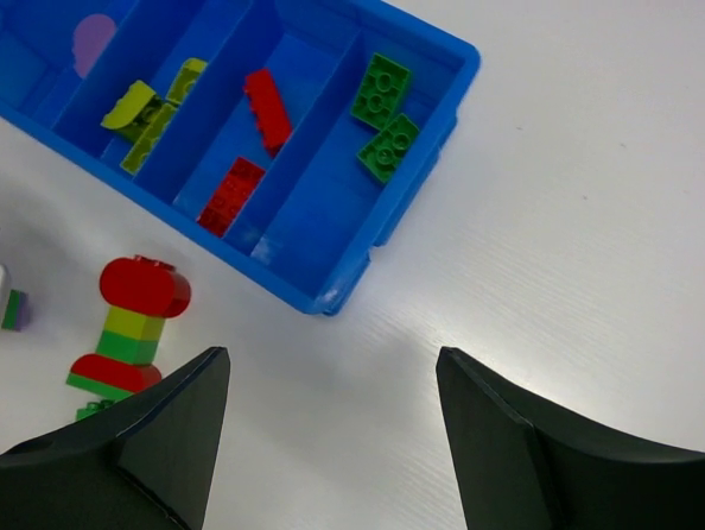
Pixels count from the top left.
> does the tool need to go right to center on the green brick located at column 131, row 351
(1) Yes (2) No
(2) No
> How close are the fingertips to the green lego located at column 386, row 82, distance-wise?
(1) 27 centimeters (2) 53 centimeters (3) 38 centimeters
(1) 27 centimeters
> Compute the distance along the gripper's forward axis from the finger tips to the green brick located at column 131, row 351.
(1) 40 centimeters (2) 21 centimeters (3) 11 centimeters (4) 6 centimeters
(3) 11 centimeters
